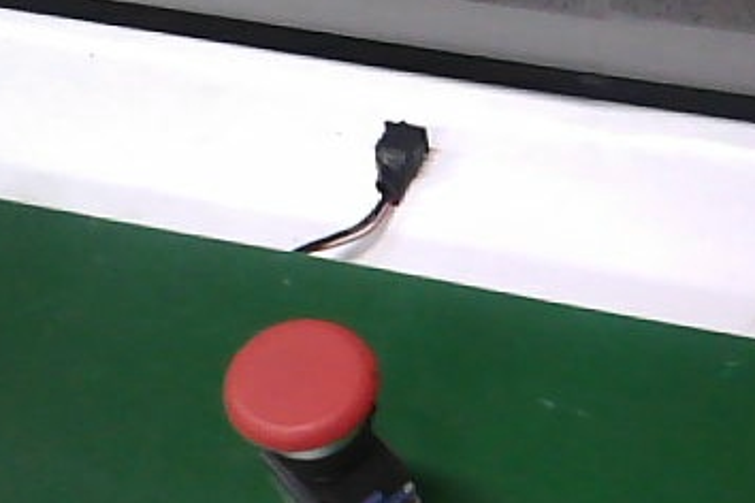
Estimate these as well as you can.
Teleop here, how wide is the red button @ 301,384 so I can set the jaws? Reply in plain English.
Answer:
About 36 mm across.
